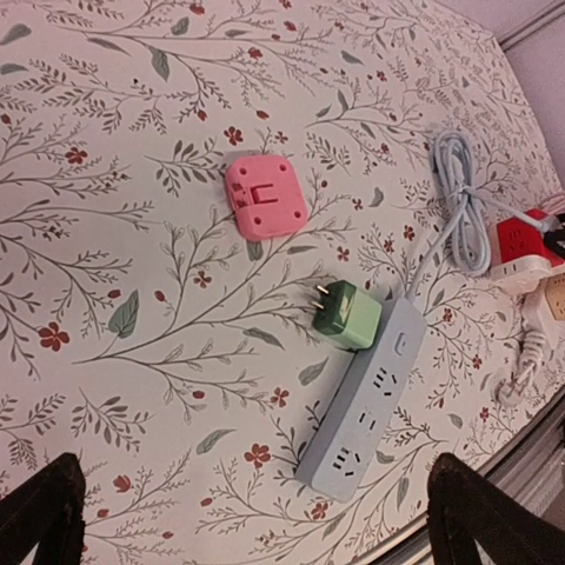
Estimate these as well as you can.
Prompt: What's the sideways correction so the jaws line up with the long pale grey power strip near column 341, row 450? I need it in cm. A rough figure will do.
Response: 6 right

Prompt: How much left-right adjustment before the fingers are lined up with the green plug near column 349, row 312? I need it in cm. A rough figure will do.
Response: 7 right

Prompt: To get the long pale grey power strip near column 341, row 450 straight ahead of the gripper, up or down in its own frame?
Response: down

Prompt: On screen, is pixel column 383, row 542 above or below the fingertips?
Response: Below.

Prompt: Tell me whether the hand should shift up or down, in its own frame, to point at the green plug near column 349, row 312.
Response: down

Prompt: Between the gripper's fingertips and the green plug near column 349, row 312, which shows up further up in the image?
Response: The green plug near column 349, row 312.

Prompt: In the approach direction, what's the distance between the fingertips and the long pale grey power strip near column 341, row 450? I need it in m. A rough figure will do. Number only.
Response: 0.13

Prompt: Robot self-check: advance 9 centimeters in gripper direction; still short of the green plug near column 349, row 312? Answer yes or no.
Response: Yes.

